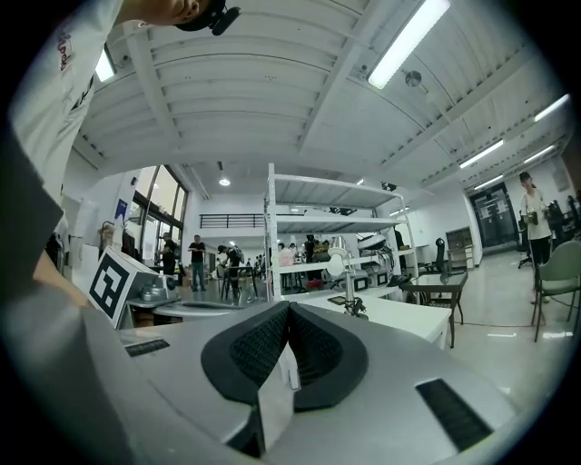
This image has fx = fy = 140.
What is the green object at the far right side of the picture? A green chair.
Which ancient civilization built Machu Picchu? The Inca civilization built Machu Picchu in the 15th century.
Taking depth into account, what's the distance between the lamp at <349, 288> and the point at <369, 274>? I need it in m. About 1.20 meters
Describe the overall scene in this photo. This is a fisheye view of a large, bright indoor workspace with a white ceiling and long strip lights. A white shelving frame stands in the middle near some tables and chairs, and several people are standing around the room. A dark gripper on a grey body fills the bottom of the view, and part of a person is visible close up at the upper left.
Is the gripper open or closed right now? It looks closed, or nearly so.
